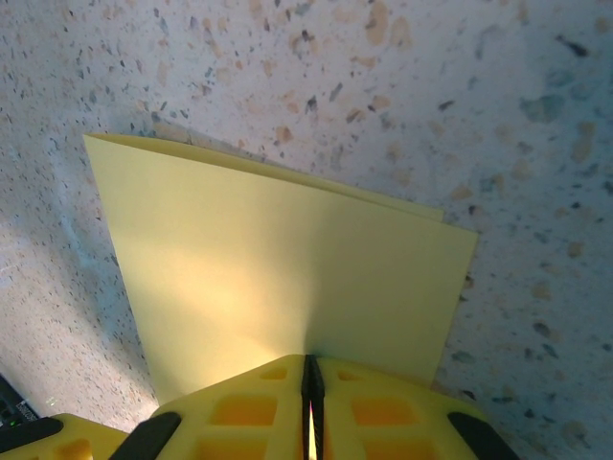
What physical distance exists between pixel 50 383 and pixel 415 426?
32.4cm

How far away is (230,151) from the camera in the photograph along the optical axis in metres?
0.083

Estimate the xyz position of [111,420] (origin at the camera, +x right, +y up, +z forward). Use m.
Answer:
(-0.117, -0.111, 0.221)

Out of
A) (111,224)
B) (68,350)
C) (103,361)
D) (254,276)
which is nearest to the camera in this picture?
(254,276)

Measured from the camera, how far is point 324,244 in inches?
2.92

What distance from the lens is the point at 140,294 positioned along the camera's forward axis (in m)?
0.126

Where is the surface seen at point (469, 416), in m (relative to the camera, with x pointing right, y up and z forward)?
(0.027, -0.030, 0.061)

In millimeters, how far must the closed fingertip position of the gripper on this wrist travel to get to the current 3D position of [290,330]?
13

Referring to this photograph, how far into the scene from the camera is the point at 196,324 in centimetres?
11.3

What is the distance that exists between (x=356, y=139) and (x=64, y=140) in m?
0.112

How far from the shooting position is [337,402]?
66 mm

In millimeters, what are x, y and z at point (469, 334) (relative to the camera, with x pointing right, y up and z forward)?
(28, -18, 65)

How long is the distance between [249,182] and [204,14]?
3.4 centimetres

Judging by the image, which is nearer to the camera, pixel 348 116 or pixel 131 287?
pixel 348 116

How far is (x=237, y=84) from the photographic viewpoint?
2.94 inches

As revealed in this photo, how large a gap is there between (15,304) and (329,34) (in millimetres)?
295

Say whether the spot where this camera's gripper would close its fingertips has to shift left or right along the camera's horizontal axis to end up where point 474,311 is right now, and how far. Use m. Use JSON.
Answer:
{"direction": "right", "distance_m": 0.027}

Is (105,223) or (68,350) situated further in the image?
(68,350)

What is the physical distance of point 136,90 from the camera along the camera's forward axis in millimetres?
94

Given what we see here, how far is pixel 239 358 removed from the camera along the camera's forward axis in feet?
0.352

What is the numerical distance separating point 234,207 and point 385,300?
0.038 meters

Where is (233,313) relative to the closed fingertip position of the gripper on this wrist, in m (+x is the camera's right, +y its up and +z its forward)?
(-0.021, 0.013, 0.007)

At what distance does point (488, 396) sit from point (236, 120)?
0.237 ft

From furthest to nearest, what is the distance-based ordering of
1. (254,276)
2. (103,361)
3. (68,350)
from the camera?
(68,350), (103,361), (254,276)

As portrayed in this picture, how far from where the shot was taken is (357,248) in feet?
0.231

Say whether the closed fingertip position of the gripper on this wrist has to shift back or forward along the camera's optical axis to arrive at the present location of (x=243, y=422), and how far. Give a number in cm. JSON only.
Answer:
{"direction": "back", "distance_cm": 2.1}

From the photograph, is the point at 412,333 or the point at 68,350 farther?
the point at 68,350
